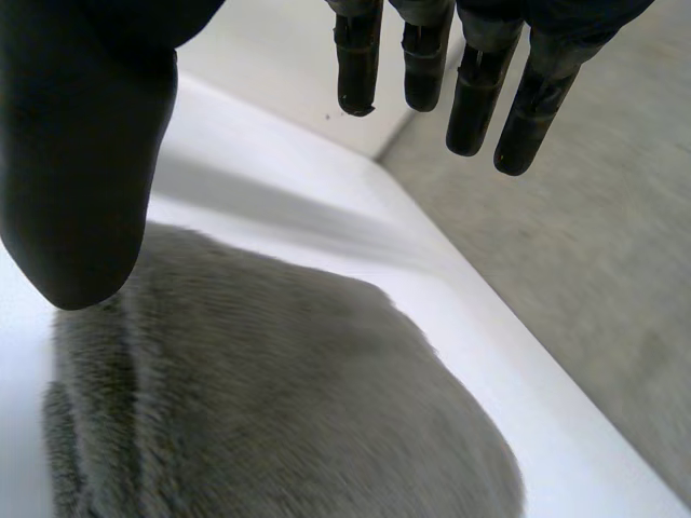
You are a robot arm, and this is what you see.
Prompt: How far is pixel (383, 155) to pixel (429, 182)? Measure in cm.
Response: 13.8 centimeters

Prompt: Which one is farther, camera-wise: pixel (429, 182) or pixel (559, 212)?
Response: Pixel (429, 182)

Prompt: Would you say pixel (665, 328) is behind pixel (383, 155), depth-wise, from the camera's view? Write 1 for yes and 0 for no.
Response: 0

